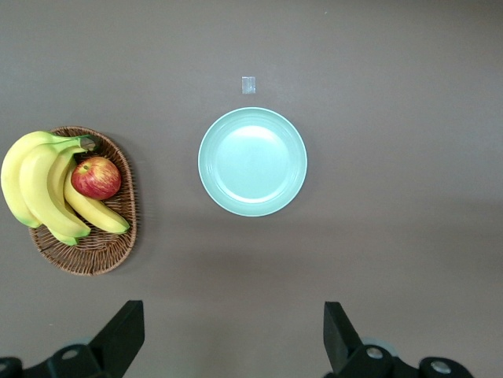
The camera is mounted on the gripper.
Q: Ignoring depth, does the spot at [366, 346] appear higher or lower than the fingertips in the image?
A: Lower
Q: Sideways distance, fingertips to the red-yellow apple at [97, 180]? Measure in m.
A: 0.253 m left
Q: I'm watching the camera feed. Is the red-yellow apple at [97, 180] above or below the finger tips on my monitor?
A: Above
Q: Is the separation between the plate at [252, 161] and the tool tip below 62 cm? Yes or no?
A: Yes
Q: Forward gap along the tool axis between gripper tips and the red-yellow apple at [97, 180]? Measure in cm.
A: About 34.8 cm
